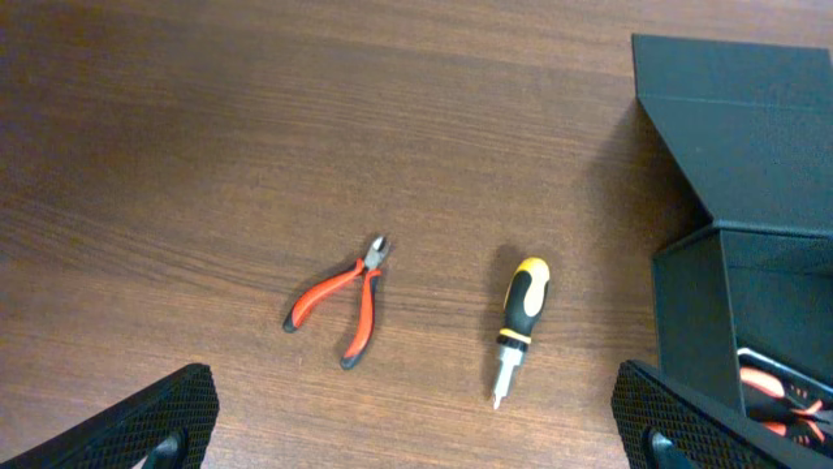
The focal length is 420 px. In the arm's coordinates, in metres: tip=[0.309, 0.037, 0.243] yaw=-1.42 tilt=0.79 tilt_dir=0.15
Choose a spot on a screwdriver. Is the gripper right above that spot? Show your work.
Screwdriver: at (530, 279)
Spot straight below the gripper: (413, 382)
Gap right in the picture ≈ 0.089 m
Gap up in the picture ≈ 0.076 m
Picture right, in the arm's axes = (cos(yaw), sin(yaw)) = (cos(-1.42), sin(-1.42)) = (0.150, -0.989)
Picture up, in the arm's axes = (-sin(yaw), cos(yaw)) = (0.989, 0.150)
Move = gap right · picture right + gap up · picture up = 0.089 · (0.150, -0.989) + 0.076 · (0.989, 0.150) = (0.089, -0.077) m
Target = tip + move = (0.309, 0.037) + (0.089, -0.077) = (0.398, -0.040) m
Distance to move = √(0.089² + (-0.077)²) = 0.118 m
Lined up (within 0.02 m)? 0.118 ≥ 0.02, so no
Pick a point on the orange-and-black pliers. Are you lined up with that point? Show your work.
Orange-and-black pliers: at (366, 266)
Spot straight below the gripper: (413, 382)
Gap right in the picture ≈ -0.041 m
Gap up in the picture ≈ 0.090 m
Picture right, in the arm's axes = (cos(yaw), sin(yaw)) = (cos(-1.42), sin(-1.42)) = (0.150, -0.989)
Picture up, in the arm's axes = (-sin(yaw), cos(yaw)) = (0.989, 0.150)
Move = gap right · picture right + gap up · picture up = -0.041 · (0.150, -0.989) + 0.090 · (0.989, 0.150) = (0.083, 0.054) m
Target = tip + move = (0.309, 0.037) + (0.083, 0.054) = (0.392, 0.091) m
Distance to move = √(0.083² + 0.054²) = 0.099 m
Lined up (within 0.02 m)? 0.099 ≥ 0.02, so no
